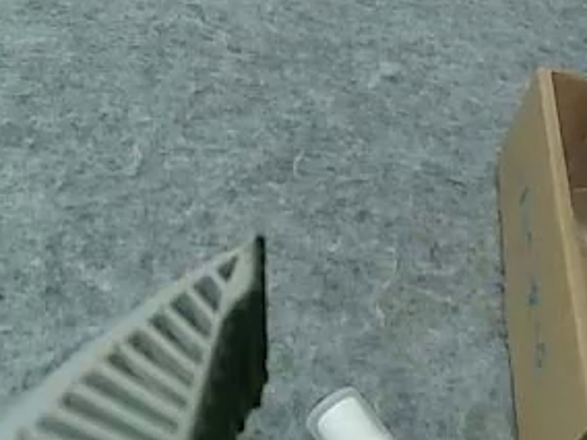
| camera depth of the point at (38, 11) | 387 millimeters |
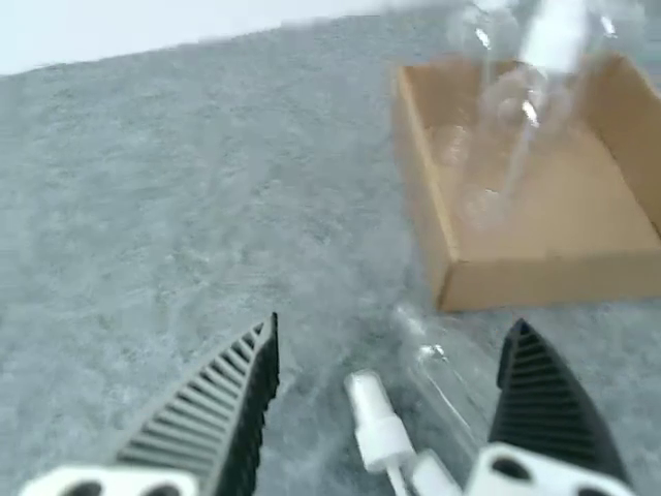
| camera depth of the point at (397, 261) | 276 millimeters |
